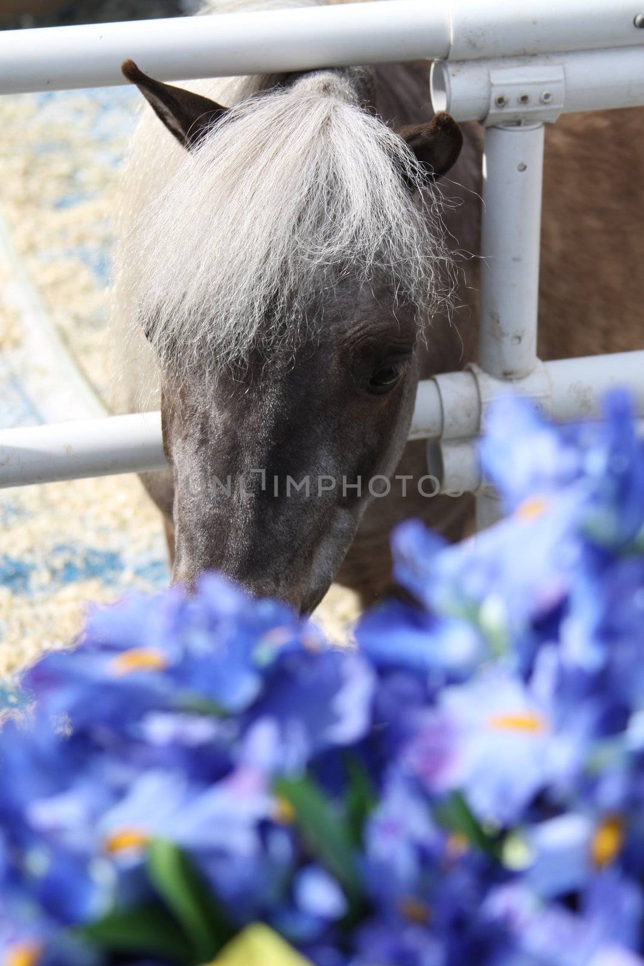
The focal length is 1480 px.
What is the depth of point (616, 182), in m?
1.610
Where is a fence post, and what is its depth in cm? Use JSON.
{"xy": [511, 259], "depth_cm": 129.4}
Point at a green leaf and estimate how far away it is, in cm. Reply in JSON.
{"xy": [323, 832], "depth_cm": 64.6}
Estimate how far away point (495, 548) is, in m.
0.687
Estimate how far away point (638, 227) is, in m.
1.620
